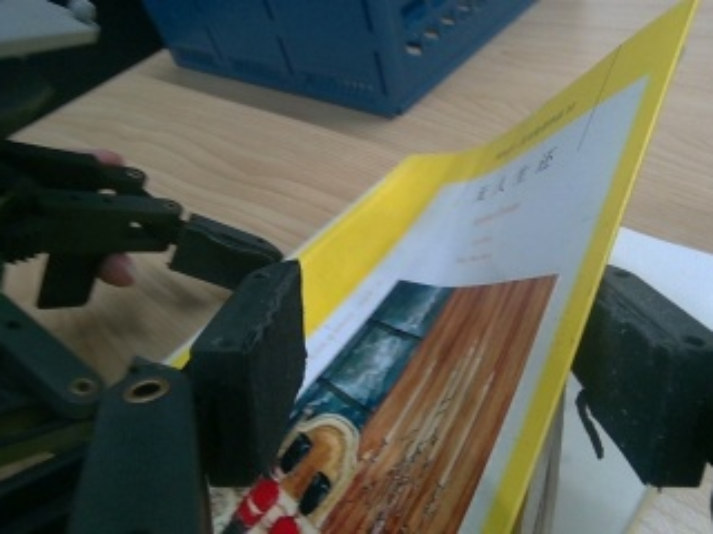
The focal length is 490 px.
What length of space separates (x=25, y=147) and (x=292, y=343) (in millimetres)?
144

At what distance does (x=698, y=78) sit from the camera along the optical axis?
0.24 meters

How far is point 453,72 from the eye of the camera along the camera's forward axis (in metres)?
0.30

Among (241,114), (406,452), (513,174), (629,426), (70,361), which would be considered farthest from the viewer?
(241,114)

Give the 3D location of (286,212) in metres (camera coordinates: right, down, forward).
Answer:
(-0.035, -0.028, 0.248)

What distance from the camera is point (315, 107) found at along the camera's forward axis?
12.46 inches

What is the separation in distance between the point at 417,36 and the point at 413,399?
22.4 centimetres

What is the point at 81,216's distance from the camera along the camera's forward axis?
170 mm

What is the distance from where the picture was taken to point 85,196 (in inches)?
6.90

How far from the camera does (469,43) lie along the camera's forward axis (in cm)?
30.4

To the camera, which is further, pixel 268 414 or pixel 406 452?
pixel 406 452

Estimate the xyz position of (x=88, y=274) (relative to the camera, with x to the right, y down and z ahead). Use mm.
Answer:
(-101, 3, 192)

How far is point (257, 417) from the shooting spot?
70mm

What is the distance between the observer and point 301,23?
28.0 cm

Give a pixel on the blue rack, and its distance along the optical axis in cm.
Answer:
[368,45], 25.5 cm

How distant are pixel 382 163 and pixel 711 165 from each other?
0.15 meters

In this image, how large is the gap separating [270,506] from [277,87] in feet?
0.95

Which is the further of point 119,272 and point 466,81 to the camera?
point 466,81
